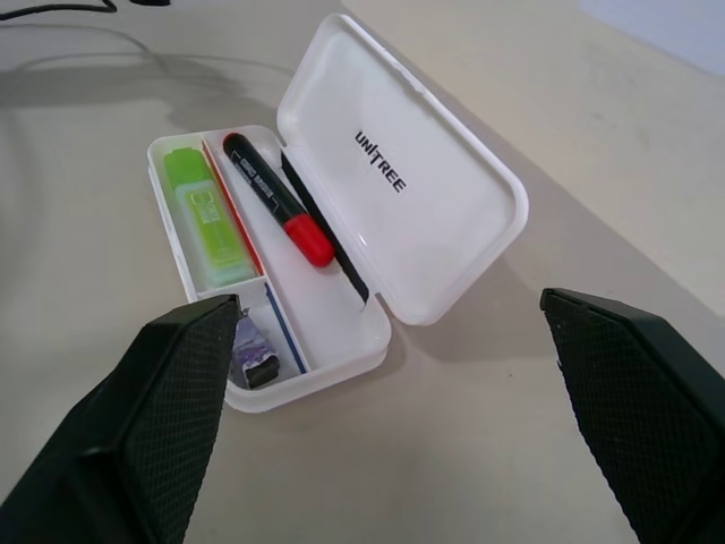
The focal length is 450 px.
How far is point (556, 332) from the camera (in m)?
0.098
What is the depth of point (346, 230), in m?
0.262
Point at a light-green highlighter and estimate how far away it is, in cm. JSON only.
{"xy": [206, 217], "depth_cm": 26.6}
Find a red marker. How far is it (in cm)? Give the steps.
Position in the image: (278, 198)
Endpoints: (269, 211), (291, 193)
Size in pixels = √((291 - 269)² + (211 - 193)²) = 28 px
Actual size ≈ 1.8 cm
Distance = focal length · actual size / size in pixels = 450 · 1.8 / 28 = 28.9 cm
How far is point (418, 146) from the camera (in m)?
0.222
